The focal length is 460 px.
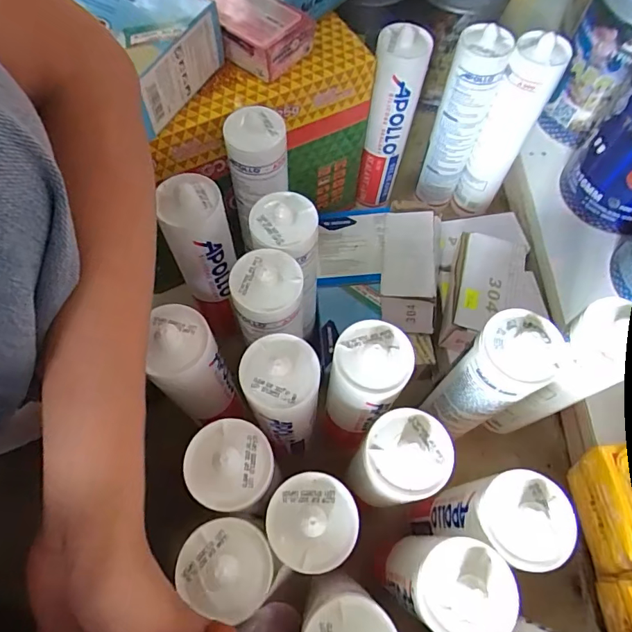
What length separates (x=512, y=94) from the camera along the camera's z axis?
17.05 inches

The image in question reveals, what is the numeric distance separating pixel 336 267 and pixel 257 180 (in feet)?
0.496

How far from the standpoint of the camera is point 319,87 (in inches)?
15.60

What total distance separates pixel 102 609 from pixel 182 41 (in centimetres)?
35.4

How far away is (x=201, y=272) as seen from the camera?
0.373 meters

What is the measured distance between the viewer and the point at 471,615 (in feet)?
0.736

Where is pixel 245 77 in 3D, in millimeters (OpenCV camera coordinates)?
(-60, -203, 388)

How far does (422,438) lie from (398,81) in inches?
12.64

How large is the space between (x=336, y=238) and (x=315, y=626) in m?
0.372

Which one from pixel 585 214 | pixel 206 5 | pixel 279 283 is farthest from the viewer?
pixel 585 214

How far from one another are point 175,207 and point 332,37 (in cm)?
21.9

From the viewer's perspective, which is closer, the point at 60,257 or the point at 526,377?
the point at 60,257

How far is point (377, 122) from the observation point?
0.459 metres

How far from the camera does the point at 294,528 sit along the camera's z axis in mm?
241

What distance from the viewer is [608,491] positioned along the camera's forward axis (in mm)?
334

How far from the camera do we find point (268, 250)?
310 millimetres

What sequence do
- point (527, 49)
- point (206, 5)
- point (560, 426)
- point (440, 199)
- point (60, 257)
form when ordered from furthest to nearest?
point (440, 199), point (560, 426), point (527, 49), point (206, 5), point (60, 257)

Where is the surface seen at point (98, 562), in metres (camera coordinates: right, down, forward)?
(-0.094, 0.106, 0.196)

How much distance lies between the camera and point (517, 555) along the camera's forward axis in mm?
237

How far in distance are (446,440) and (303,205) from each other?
0.604ft

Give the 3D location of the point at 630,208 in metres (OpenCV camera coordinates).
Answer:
(0.320, -0.109, 0.466)

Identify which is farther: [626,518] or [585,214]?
[585,214]

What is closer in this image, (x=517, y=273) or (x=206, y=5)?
(x=206, y=5)
